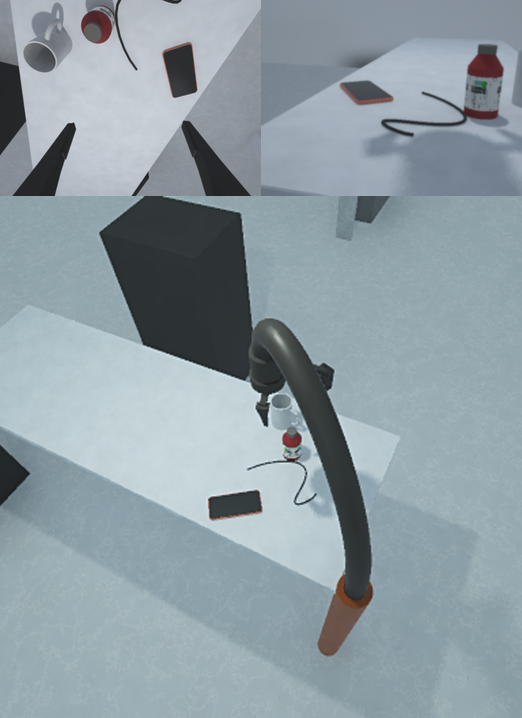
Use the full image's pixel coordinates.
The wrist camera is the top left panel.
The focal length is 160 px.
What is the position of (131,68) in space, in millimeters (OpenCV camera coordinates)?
(2, -83, 440)

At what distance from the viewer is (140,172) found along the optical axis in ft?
2.472

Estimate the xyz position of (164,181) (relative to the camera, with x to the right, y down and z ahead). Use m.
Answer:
(0.542, 1.336, 2.534)

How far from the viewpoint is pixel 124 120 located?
0.558 metres

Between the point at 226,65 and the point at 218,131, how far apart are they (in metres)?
0.839

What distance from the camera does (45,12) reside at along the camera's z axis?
36.2cm

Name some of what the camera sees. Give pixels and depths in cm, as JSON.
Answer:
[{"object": "phone", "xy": [180, 70], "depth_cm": 43.4}, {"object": "mug", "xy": [42, 54], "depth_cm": 37.5}, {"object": "bottle", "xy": [98, 25], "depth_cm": 27.6}]

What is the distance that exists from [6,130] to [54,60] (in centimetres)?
126.9

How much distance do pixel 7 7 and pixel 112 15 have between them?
4.034 feet

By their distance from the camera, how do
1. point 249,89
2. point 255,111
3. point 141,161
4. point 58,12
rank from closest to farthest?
point 58,12
point 141,161
point 249,89
point 255,111

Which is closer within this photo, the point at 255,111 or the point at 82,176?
the point at 82,176

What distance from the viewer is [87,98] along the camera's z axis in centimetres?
50.2

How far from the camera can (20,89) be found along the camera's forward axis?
1.335m

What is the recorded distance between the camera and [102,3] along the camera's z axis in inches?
13.85

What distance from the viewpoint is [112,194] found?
90.0 centimetres

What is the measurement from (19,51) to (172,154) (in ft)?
6.824

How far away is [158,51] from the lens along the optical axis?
1.354 feet

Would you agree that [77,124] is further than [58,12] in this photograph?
Yes
